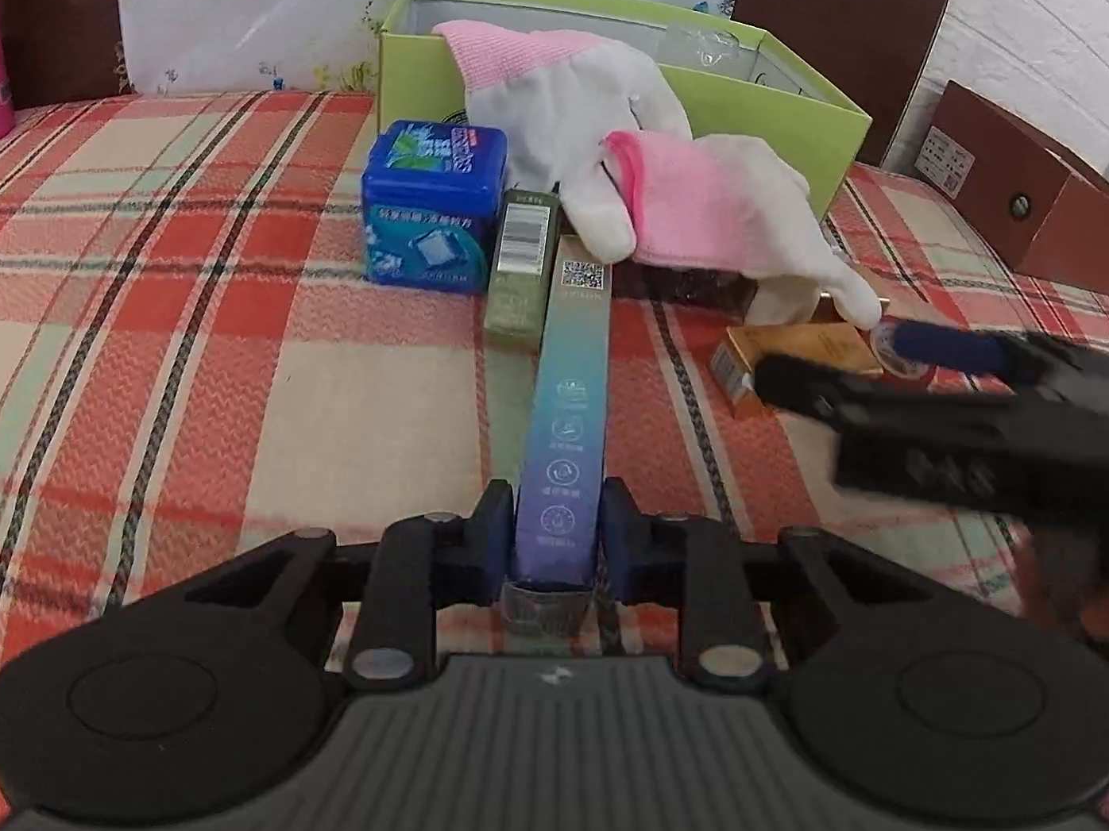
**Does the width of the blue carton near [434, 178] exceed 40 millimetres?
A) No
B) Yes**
B

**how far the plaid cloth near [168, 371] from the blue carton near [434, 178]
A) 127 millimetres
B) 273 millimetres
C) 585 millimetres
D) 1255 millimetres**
A

